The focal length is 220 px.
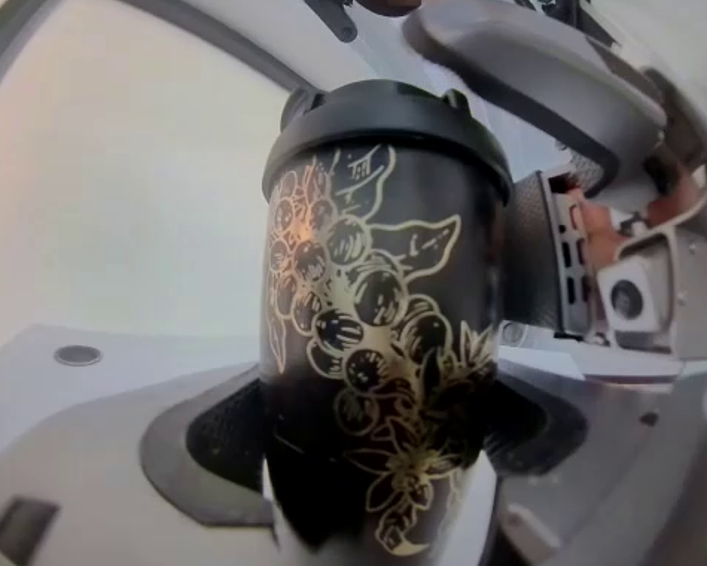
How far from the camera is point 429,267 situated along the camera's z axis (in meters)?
0.061

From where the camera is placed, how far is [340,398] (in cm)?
6.8

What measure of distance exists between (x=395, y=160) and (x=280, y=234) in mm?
44

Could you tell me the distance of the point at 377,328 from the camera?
0.208 feet

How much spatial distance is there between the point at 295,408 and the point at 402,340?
46mm

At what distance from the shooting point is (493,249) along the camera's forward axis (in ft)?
0.223

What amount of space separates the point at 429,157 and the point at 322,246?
0.041 metres

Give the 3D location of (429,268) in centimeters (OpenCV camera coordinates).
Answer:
(2.1, -0.4, 6.1)

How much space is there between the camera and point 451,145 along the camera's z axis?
0.056 meters

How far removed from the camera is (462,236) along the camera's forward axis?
62 millimetres

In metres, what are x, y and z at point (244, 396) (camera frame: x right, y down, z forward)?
(-0.043, 0.046, 0.082)

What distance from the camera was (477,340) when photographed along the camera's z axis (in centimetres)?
6.8

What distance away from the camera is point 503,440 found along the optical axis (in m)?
0.070

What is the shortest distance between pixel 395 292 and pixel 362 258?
0.52 inches

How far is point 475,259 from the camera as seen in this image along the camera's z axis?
6.4 cm

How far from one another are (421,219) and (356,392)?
0.055 meters

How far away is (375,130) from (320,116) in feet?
0.071

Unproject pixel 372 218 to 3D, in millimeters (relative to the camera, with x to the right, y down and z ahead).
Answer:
(5, -18, 60)
